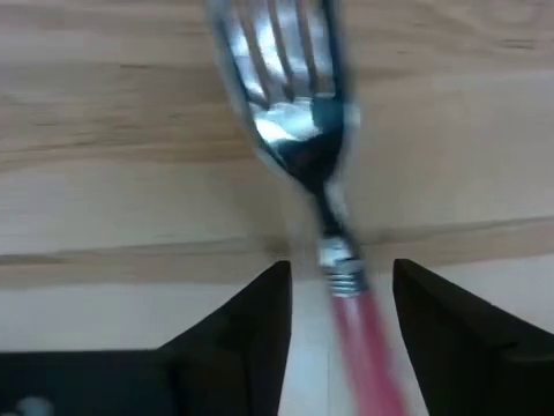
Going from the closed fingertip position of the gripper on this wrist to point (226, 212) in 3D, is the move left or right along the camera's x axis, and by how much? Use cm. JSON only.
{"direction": "left", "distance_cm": 3.3}

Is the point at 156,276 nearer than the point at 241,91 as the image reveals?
No

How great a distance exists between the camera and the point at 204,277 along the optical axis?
0.119m

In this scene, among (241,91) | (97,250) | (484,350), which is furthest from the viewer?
(97,250)

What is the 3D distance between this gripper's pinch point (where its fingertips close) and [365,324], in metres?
0.022

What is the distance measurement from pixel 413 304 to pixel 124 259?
0.275 feet

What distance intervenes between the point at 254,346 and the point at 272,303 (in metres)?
0.015

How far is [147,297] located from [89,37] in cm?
7.5

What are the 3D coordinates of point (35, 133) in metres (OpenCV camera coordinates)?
(-0.060, -0.019, 0.098)

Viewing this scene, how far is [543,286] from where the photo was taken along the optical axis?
12.5cm

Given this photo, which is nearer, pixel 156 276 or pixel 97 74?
pixel 97 74

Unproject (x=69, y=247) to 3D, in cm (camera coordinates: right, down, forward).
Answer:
(-6.0, 1.2, 11.3)

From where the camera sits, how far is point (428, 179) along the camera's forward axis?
0.105 m

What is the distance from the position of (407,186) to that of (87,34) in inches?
3.52

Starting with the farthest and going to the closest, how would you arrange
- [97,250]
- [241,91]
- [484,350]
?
[97,250] → [241,91] → [484,350]

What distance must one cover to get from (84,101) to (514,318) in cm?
10.6

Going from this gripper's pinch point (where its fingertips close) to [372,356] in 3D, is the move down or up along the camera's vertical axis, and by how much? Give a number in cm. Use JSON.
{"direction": "down", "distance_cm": 3.1}

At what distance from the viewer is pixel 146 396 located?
3.7cm

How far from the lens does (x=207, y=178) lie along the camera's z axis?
101 millimetres

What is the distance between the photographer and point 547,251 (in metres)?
0.118

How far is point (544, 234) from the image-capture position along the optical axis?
0.115 m

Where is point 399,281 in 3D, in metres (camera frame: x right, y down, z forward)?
(0.032, 0.019, 0.096)

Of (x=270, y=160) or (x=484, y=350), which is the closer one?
(x=484, y=350)

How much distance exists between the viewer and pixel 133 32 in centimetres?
8.8

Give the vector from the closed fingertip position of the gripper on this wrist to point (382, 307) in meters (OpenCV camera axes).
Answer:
(0.017, 0.014, 0.016)

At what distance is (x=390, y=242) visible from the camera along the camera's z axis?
11.5 centimetres

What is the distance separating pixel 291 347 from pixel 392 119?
0.279 feet
